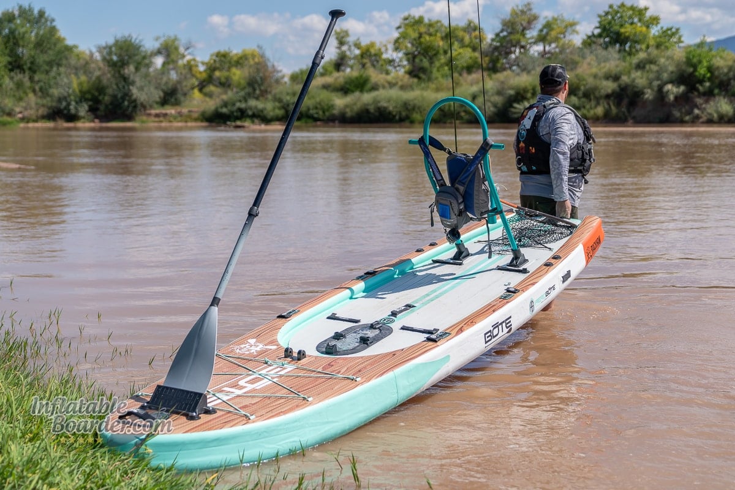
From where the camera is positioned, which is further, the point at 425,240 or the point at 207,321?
the point at 425,240

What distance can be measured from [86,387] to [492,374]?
266cm

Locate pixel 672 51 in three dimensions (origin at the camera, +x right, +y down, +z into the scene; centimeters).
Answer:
(1719, -1090, 4391)

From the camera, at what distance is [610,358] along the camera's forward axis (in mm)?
5707

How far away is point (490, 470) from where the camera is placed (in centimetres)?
400

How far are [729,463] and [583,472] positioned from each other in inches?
30.4

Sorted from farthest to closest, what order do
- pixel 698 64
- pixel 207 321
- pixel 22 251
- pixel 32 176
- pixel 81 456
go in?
pixel 698 64, pixel 32 176, pixel 22 251, pixel 207 321, pixel 81 456

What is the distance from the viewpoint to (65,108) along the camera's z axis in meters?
59.8

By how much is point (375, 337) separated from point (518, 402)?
993mm

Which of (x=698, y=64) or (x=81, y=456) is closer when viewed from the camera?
(x=81, y=456)

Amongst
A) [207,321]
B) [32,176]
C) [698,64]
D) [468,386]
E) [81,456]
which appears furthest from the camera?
[698,64]

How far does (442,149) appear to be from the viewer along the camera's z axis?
6.24 meters

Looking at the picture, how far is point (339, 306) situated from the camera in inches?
218

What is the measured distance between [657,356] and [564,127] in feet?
6.22

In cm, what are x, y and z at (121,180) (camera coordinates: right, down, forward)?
(-564, -147, 1786)

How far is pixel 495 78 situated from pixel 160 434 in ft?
162

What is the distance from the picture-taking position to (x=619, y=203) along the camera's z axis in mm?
13219

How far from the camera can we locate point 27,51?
72875 millimetres

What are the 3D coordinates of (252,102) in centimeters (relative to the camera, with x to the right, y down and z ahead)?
(-866, -1073, 5866)

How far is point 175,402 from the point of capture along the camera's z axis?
394cm

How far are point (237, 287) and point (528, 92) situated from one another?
131 feet

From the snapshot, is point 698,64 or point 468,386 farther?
point 698,64

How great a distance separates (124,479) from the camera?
11.0ft
